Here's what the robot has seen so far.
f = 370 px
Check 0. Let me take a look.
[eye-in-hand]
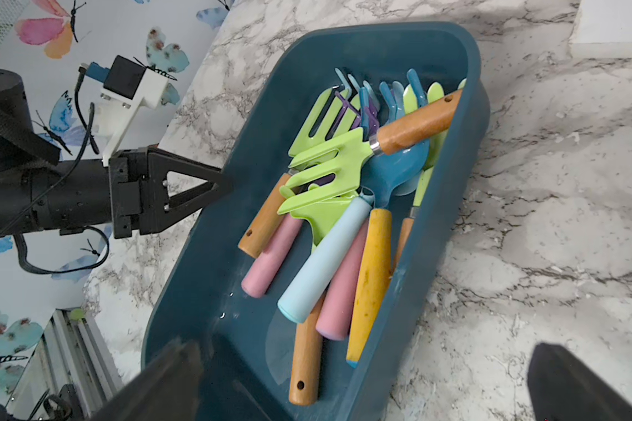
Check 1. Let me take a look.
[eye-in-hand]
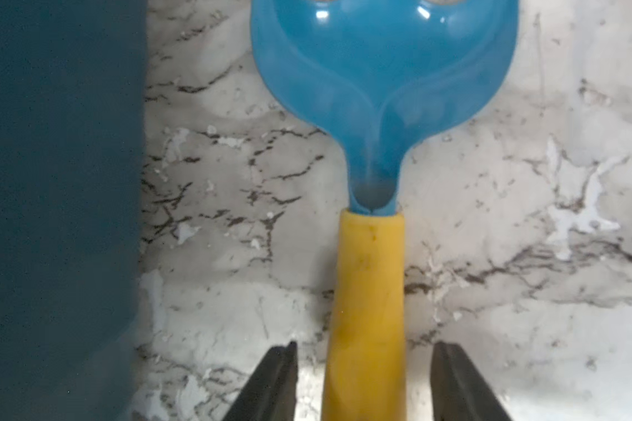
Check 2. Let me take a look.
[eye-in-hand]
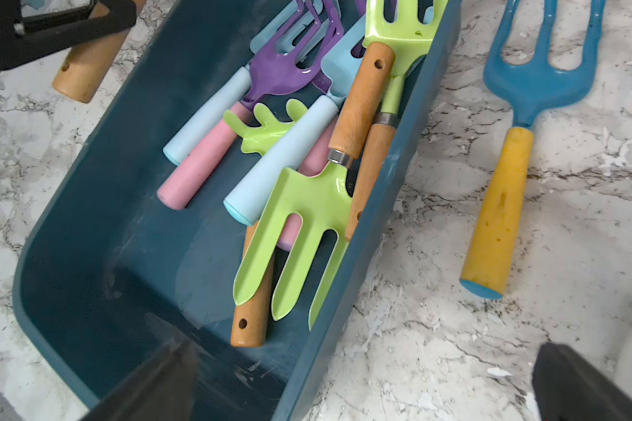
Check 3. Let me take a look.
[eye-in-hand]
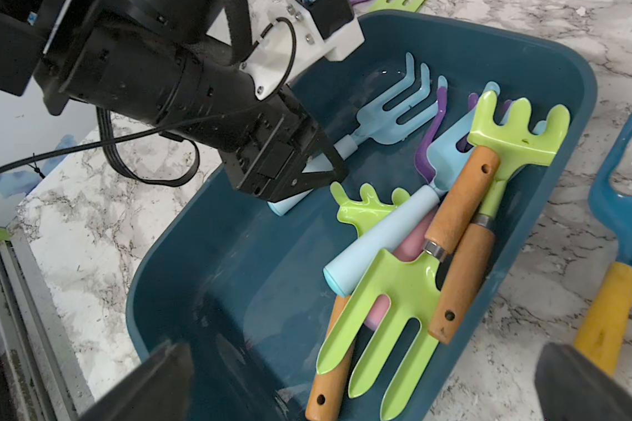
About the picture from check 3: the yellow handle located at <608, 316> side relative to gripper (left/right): right
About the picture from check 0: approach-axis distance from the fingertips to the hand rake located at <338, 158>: 23 cm
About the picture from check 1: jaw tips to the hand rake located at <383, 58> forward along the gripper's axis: 4 cm
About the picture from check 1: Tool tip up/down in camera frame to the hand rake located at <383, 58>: up
